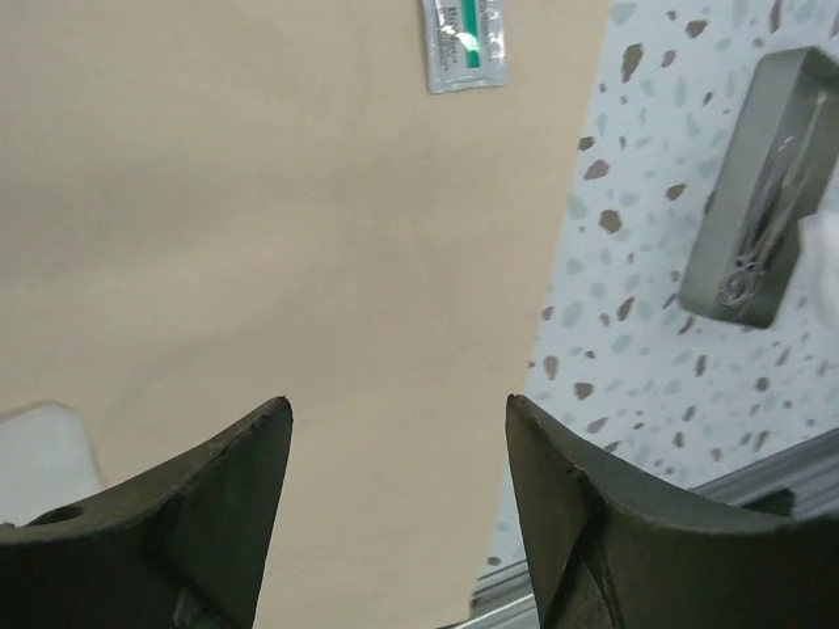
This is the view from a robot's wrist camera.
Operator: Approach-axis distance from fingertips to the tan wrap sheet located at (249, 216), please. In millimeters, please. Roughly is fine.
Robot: 129 millimetres
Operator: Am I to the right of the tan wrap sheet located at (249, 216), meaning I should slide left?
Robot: Yes
